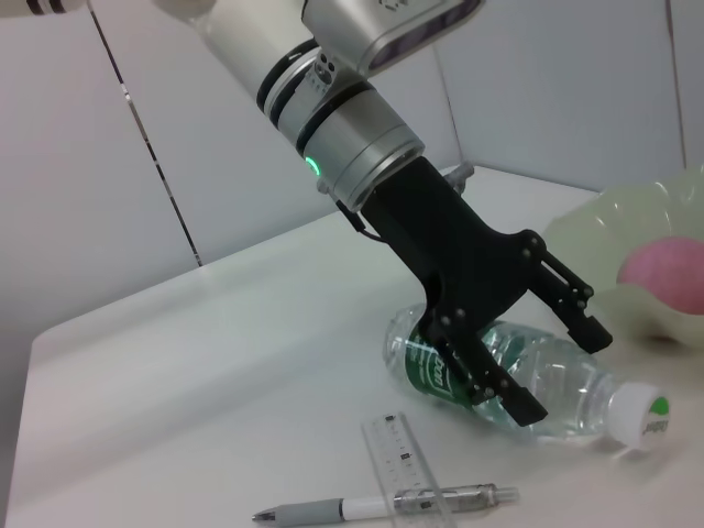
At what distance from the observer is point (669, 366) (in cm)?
41.5

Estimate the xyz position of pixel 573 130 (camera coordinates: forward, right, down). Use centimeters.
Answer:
(69.6, 22.2, -14.1)

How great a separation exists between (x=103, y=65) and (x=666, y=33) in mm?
577

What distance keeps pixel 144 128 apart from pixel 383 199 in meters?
0.550

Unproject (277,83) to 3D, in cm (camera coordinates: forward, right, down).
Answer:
(33.7, -4.1, -9.2)

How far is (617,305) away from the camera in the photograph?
41.5 centimetres

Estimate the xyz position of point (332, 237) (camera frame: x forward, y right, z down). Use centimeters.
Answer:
(81.4, -3.3, -3.5)

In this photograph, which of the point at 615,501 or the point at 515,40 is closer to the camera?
the point at 615,501

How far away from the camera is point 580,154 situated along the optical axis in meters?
0.704

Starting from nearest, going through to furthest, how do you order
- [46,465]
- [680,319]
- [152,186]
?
1. [680,319]
2. [46,465]
3. [152,186]

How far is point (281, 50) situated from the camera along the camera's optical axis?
0.335 m

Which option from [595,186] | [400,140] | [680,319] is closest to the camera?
[400,140]

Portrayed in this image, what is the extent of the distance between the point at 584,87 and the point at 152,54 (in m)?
0.476

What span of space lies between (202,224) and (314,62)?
1.831ft

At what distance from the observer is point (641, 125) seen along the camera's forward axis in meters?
0.604

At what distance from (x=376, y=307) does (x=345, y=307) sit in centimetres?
3.4

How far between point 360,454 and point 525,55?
48.9 centimetres

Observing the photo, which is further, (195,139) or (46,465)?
(195,139)

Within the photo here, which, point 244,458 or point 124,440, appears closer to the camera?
point 244,458

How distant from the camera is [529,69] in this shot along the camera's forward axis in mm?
721

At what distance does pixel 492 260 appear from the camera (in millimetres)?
329

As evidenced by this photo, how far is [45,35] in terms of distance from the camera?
72.3 cm

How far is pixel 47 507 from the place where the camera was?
0.462 meters
